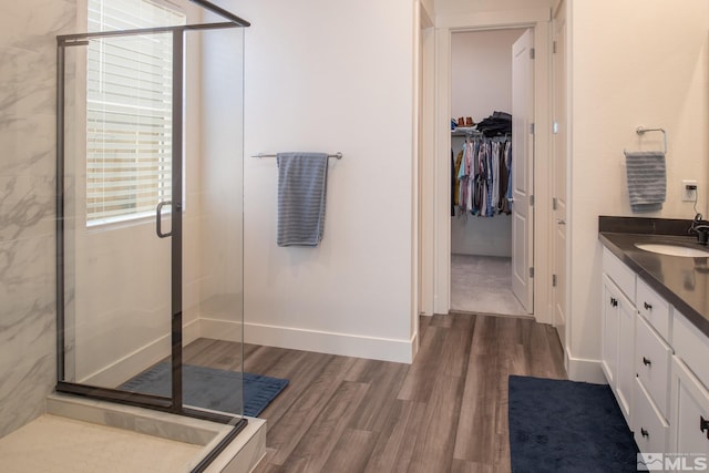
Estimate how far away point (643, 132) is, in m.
2.664
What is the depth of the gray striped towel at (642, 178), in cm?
262.7
